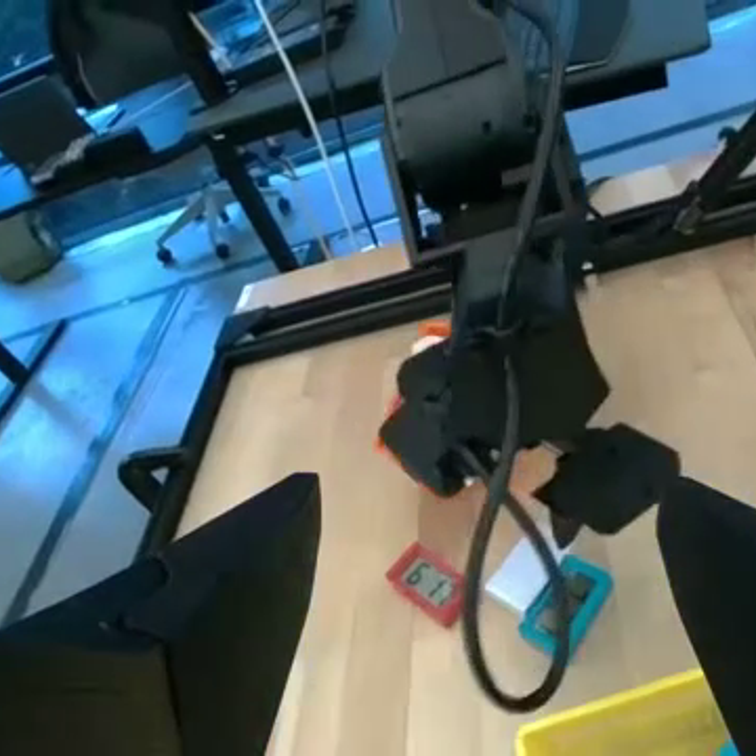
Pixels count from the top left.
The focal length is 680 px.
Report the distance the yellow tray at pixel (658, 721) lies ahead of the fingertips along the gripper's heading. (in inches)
6.8 inches
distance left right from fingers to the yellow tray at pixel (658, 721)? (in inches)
4.3 inches to the right
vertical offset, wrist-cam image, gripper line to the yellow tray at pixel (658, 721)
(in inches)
8.9 inches down
